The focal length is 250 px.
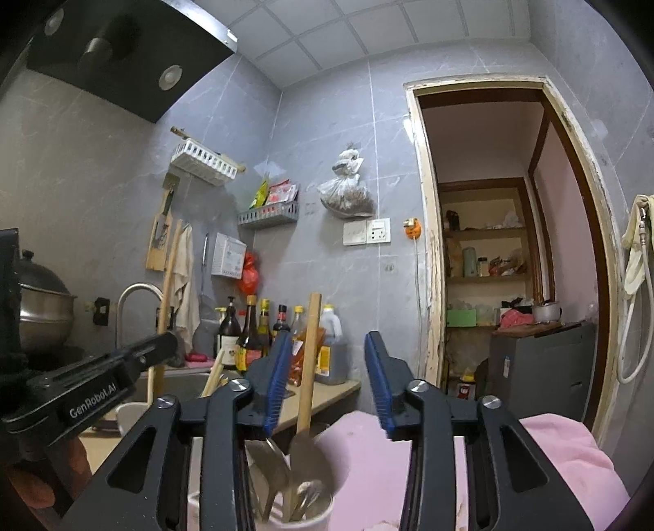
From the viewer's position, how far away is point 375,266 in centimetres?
81.8

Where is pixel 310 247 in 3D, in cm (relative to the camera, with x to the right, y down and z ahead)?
(-5.5, -9.5, 95.6)

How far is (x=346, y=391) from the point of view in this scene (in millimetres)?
664

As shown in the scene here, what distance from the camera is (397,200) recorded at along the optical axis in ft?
2.69

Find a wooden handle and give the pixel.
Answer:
(310,360)

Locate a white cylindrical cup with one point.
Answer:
(304, 519)

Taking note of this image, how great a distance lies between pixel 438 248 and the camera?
29.12 inches

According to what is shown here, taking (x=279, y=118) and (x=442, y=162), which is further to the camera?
(x=442, y=162)

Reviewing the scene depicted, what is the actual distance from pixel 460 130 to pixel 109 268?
7.053ft

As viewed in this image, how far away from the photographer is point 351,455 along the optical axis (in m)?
0.30

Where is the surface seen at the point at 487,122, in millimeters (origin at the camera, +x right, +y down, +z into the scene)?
(1162, -1071, 1275)

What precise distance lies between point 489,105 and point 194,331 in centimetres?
202.0

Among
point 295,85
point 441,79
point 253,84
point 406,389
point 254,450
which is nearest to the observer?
point 406,389

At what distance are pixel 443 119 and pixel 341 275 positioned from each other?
1.42 m

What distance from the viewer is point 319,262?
923 mm

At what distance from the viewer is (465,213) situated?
74.19 inches

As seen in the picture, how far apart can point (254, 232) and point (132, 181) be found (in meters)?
0.61

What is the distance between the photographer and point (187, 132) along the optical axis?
0.77 m

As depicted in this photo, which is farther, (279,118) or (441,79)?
(279,118)
